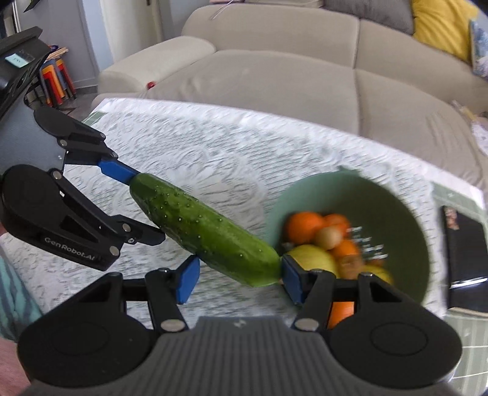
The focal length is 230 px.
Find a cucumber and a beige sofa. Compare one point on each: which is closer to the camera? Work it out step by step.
Cucumber: at (201, 231), depth ≈ 13.8 cm
Beige sofa: at (290, 76), depth ≈ 68.8 cm
Comparison: 13.8 < 68.8
Answer: cucumber
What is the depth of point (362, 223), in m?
0.289
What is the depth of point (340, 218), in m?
0.278
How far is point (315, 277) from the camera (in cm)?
9.3
